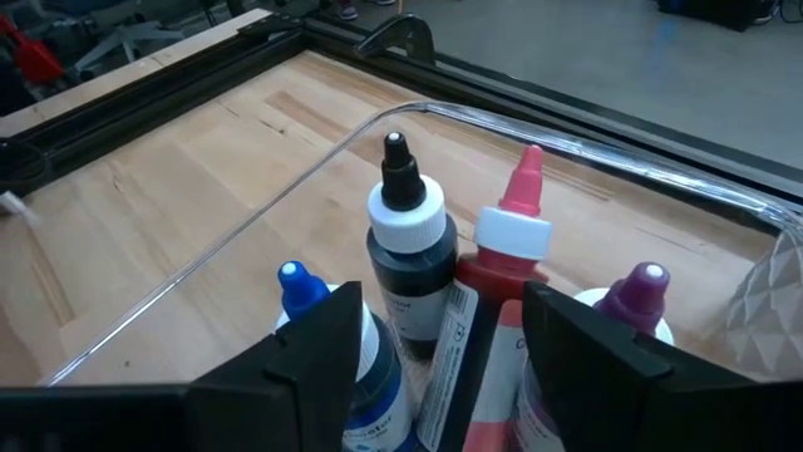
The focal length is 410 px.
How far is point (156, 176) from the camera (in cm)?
33.5
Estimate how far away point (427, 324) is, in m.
0.166
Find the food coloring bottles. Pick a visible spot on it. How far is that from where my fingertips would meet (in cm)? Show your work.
Where the fingertips would meet: at (447, 297), depth: about 10.9 cm
Food coloring bottles: at (404, 232), depth: about 13.1 cm
Ahead = object depth - fingertip depth = 13.1 - 10.9 = 2.2 cm
Right of the fingertips: about -1.2 cm
Down from the fingertips: about -1.7 cm
Distance = sqrt(ahead^2 + right^2 + down^2) = sqrt(2.2^2 + (-1.2)^2 + (-1.7)^2) = 3.0 cm
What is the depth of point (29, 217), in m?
0.319
